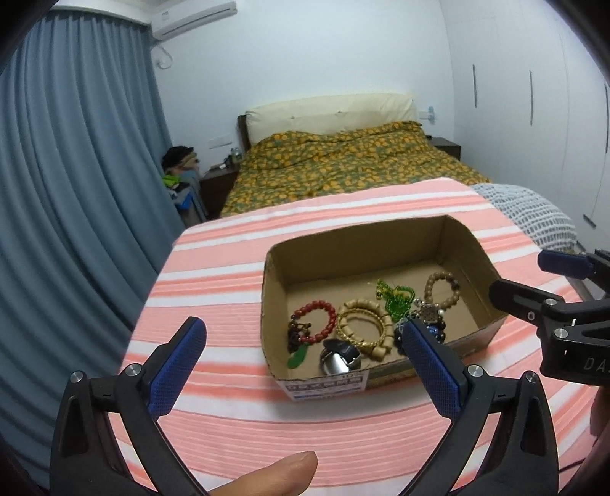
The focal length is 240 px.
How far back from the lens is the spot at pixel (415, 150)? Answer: The camera is 174.1 centimeters from the spot at pixel (415, 150).
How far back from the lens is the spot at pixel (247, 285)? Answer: The camera is 41.6 centimeters from the spot at pixel (247, 285).
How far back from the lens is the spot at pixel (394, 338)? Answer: The camera is 27.9 centimeters from the spot at pixel (394, 338).
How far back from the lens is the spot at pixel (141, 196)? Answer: The camera is 139.2 centimeters from the spot at pixel (141, 196).
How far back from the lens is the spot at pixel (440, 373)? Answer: The camera is 6.8 centimeters from the spot at pixel (440, 373).
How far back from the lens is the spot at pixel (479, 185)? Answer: The camera is 90.2 centimeters from the spot at pixel (479, 185).
